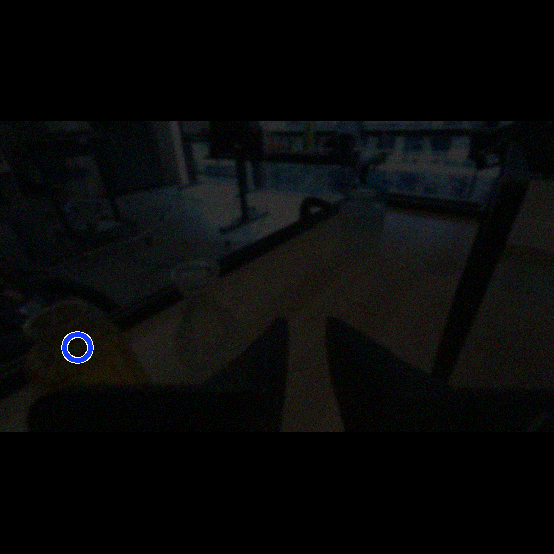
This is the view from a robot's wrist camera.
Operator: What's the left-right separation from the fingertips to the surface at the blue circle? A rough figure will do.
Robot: 5in to the left
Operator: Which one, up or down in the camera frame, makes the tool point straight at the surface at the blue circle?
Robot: Down
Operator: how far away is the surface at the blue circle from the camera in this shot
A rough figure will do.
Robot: About 7in
